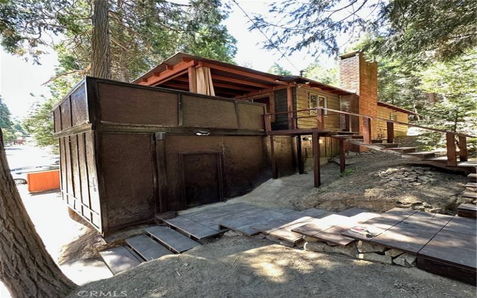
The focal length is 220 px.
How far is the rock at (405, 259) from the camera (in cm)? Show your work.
Edge pixels: (393, 259), (415, 264)
True size ≈ 28.3 cm
Size in the image = √((415 - 393)² + (264 - 259)²) = 23 px
Depth = focal length × true size / size in the image = 220 × 28.3 / 23 = 270.7 cm
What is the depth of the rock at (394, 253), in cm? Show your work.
Edge pixels: (384, 253), (403, 251)
True size ≈ 25.5 cm
Size in the image = √((403 - 384)² + (253 - 251)²) = 19 px
Depth = focal length × true size / size in the image = 220 × 25.5 / 19 = 295.3 cm
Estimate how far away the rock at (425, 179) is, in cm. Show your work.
Edge pixels: (417, 176), (431, 181)
True size ≈ 37.7 cm
Size in the image = √((431 - 417)² + (181 - 176)²) = 15 px
Depth = focal length × true size / size in the image = 220 × 37.7 / 15 = 552.9 cm
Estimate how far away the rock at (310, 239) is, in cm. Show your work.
Edge pixels: (303, 237), (319, 240)
True size ≈ 28.1 cm
Size in the image = √((319 - 303)² + (240 - 237)²) = 16 px
Depth = focal length × true size / size in the image = 220 × 28.1 / 16 = 386.4 cm
